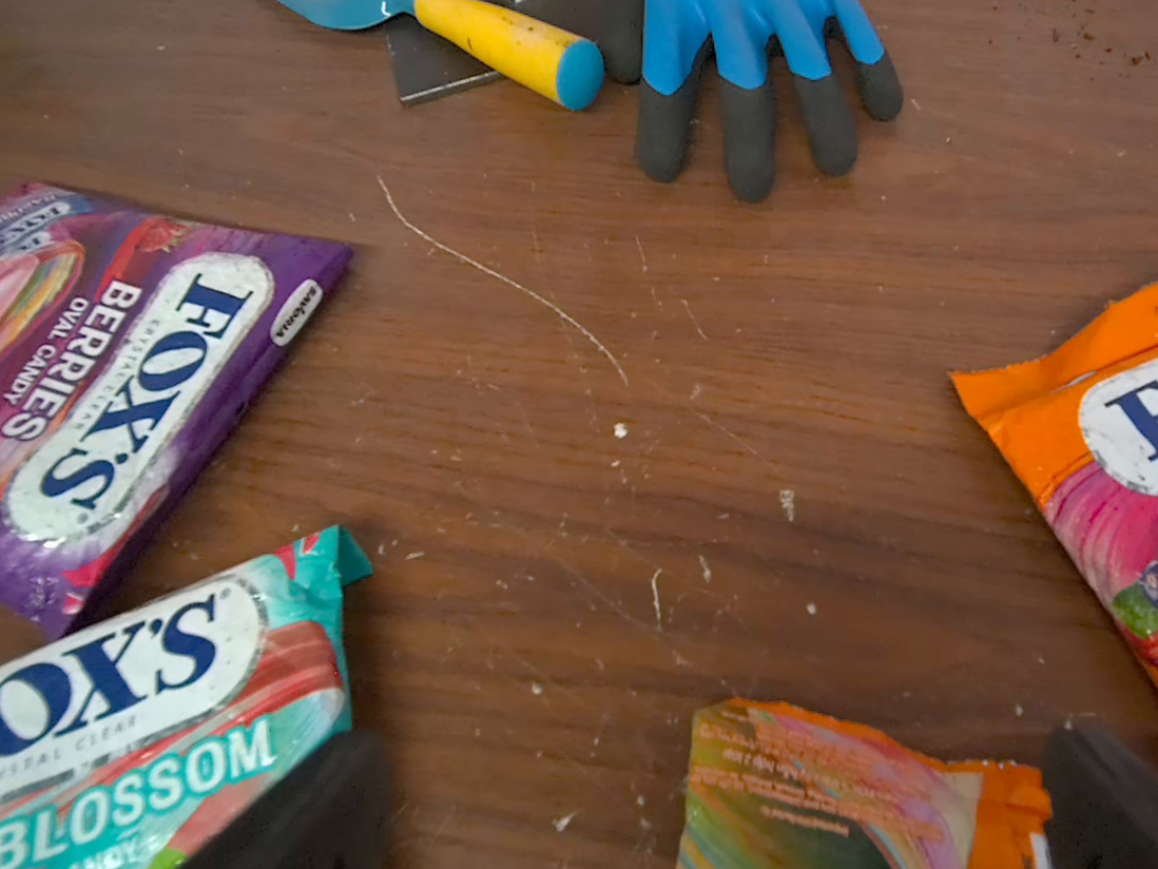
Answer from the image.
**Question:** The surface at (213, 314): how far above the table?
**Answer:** Measured up from the table, the surface at (213, 314) is at 20 millimetres.

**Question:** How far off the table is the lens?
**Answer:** The lens's height over the table is 210 millimetres.

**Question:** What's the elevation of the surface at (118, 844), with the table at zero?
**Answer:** The surface at (118, 844) is 24 millimetres above the table.

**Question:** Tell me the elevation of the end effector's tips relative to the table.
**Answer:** To bring its tips level with the table, the hand must descend 102 millimetres.

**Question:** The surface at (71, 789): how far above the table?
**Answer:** Relative to the table, the height of the surface at (71, 789) is 24 millimetres.

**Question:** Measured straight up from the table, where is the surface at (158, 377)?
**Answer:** The surface at (158, 377) is 20 millimetres above the table.

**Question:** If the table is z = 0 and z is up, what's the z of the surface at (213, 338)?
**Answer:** Relative to the table, the height of the surface at (213, 338) is 19 millimetres.

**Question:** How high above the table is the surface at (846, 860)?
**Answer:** Relative to the table, the height of the surface at (846, 860) is 22 millimetres.

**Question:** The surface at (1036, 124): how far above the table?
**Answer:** The surface at (1036, 124) is 0 millimetres above the table.

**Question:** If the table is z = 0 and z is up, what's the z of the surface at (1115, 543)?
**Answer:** Measured up from the table, the surface at (1115, 543) is at 18 millimetres.

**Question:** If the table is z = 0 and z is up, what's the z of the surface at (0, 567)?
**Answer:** Relative to the table, the height of the surface at (0, 567) is 19 millimetres.

